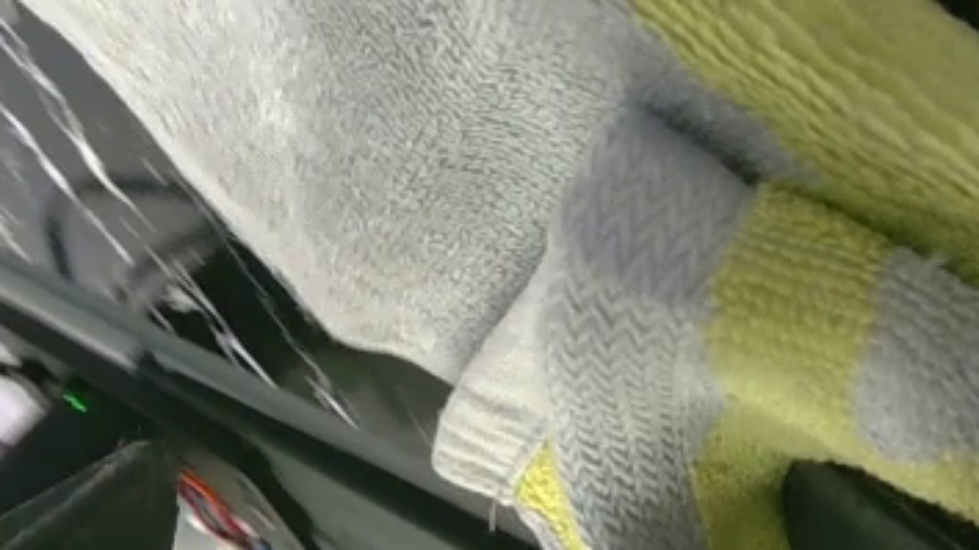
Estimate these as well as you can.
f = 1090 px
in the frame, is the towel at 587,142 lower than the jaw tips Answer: No.
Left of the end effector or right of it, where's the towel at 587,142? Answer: From what I can see, right.
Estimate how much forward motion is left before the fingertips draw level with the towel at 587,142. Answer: The towel at 587,142 is 0.3 in ahead.
